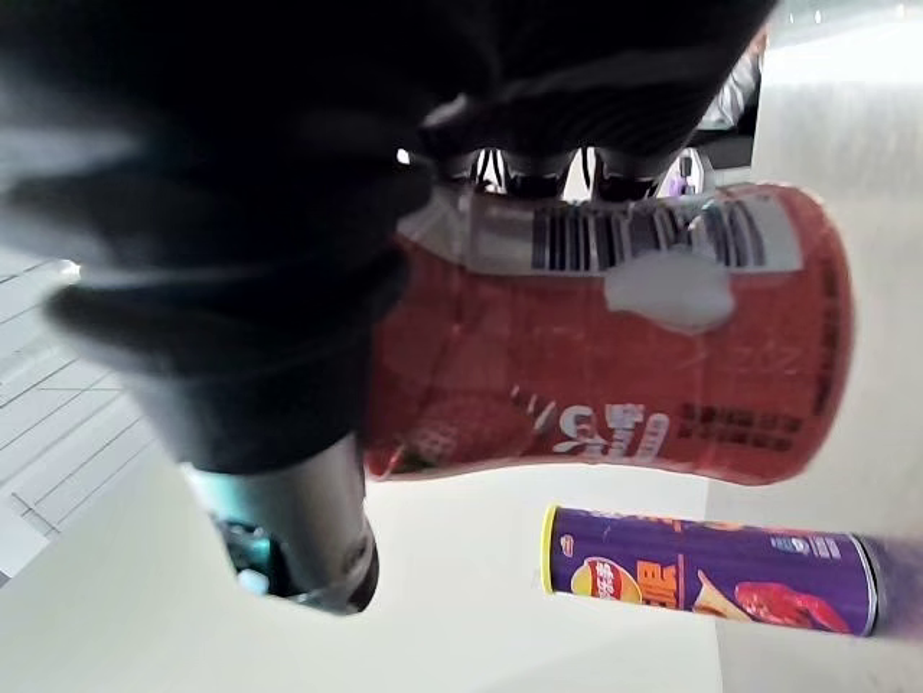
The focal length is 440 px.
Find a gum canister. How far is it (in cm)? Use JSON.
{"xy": [620, 347], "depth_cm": 8.5}
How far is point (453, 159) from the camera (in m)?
0.095
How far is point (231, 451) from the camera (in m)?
0.067
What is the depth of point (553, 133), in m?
0.086
